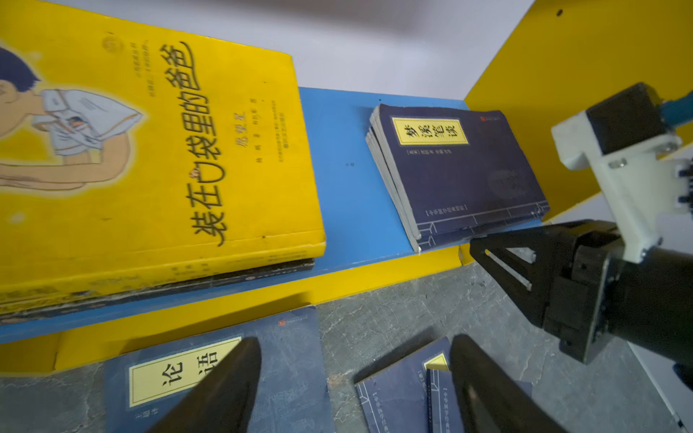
Q1. If the rule is 'grab the yellow cartoon-boy book located at (157, 182) unless it is closer to the camera than the pale-yellow title label located at (417, 131)', should the yellow cartoon-boy book located at (157, 182) be grabbed?
A1. No

Q2. If the pale-yellow title label located at (417, 131) and the yellow cartoon-boy book located at (157, 182) were lined up directly in front of the lens without changing how far each is from it, which would stay fully visible, the yellow cartoon-boy book located at (157, 182) or the pale-yellow title label located at (417, 131)?
A2. The yellow cartoon-boy book

Q3. Nudge the top navy book located at (465, 173) a little leftward in the picture: are the cartoon boy located at (85, 122) and the top navy book located at (465, 173) then closer together or further apart?
A3. Closer together

Q4. To find the top navy book located at (465, 173) in a copy of this photo rotated 180 degrees, should you look on the right or left?
A4. Left

Q5. Compared with the cartoon boy located at (85, 122), does the top navy book located at (465, 173) need the focus ring turned more toward infinity?
A5. Yes

Q6. After a vertical cut through the gripper's center, which piece, left or right, should I keep to get rid of the pale-yellow title label located at (417, 131)?
A6. Left

